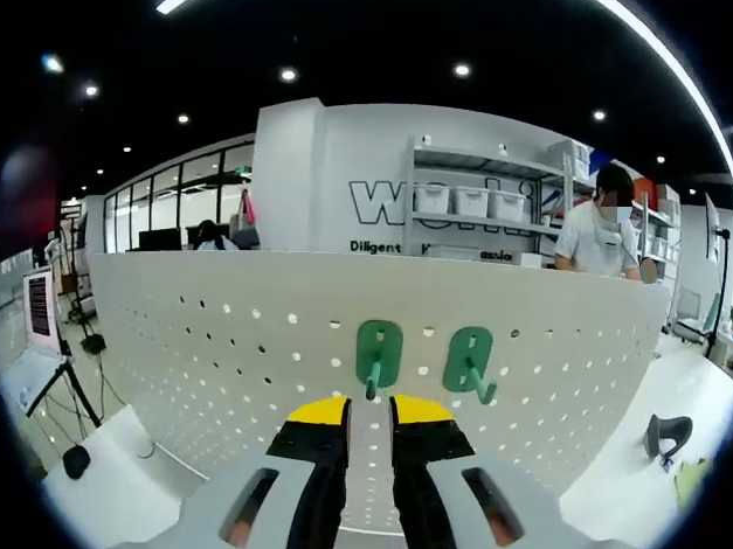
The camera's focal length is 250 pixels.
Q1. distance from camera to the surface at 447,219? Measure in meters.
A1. 1.915 m

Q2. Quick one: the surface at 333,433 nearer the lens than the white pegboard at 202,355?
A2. yes

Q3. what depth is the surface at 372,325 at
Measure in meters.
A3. 0.132 m

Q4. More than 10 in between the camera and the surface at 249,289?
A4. no

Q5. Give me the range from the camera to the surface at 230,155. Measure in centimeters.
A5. 306.0 cm

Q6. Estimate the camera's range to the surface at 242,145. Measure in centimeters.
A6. 300.3 cm

